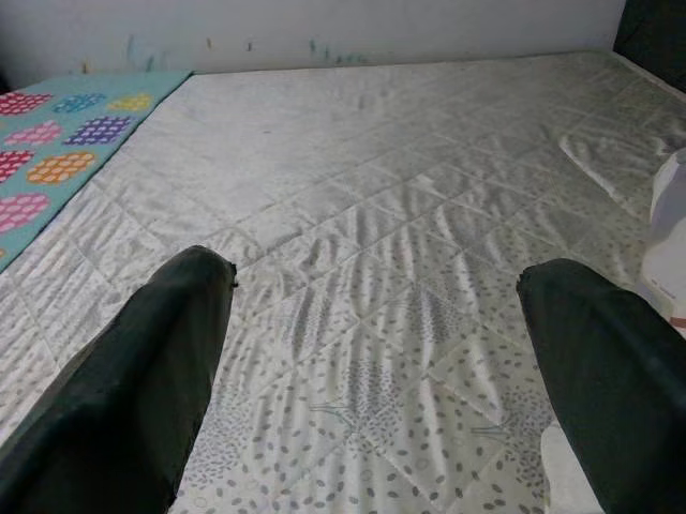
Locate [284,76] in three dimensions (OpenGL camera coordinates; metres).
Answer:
(-0.156, 0.483, -1.167)

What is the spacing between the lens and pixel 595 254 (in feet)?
1.832

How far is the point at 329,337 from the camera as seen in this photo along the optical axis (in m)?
0.480

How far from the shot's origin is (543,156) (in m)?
0.757

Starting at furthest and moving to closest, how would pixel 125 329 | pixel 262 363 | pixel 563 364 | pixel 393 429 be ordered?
pixel 262 363, pixel 393 429, pixel 563 364, pixel 125 329

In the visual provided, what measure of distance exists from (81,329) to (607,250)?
0.662 m

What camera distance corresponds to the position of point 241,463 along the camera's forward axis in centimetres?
38.0

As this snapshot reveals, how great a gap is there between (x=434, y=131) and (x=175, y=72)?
2.642 feet

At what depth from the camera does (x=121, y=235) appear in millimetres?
662

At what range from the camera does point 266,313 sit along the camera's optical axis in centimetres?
51.4

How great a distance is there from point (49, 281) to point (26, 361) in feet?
0.461

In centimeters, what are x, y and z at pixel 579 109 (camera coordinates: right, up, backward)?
(48.4, 30.0, -88.7)

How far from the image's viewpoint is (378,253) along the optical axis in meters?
0.585

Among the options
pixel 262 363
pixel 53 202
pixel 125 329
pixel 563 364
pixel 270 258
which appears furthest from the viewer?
pixel 53 202

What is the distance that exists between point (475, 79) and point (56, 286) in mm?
973

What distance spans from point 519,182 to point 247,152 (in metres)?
0.498

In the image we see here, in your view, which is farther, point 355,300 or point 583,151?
point 583,151

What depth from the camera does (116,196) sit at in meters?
0.751

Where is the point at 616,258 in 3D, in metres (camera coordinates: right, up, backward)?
(0.348, -0.003, -0.551)

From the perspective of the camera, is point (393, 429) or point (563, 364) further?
point (393, 429)

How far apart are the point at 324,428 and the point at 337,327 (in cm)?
12.1

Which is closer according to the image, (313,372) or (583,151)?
(313,372)

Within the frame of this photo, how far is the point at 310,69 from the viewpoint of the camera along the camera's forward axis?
120.2 cm
